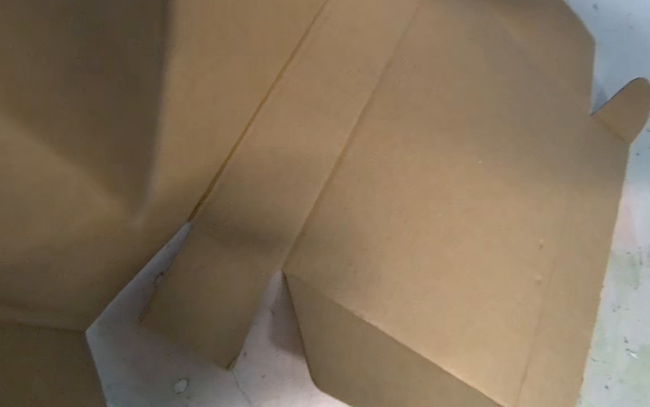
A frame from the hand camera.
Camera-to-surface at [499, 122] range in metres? ~0.224 metres
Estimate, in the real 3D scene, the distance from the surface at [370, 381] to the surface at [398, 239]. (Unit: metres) ~0.062 metres
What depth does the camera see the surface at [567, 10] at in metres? ~0.272 metres
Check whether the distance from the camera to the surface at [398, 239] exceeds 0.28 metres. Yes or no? no
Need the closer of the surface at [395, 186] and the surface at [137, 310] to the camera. the surface at [137, 310]
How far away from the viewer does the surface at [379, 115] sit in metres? ~0.192 metres
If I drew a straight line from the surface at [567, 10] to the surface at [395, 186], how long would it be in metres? ~0.203 metres
